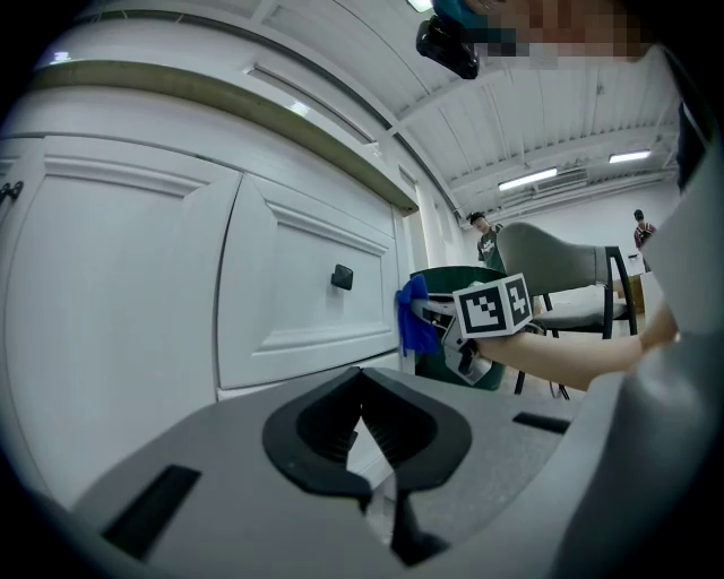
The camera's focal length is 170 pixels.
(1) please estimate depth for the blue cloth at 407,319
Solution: Around 318 mm.
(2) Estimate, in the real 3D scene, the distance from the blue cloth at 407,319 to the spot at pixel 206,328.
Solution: roughly 304 mm
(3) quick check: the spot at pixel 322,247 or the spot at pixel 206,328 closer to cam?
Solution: Should be the spot at pixel 206,328.
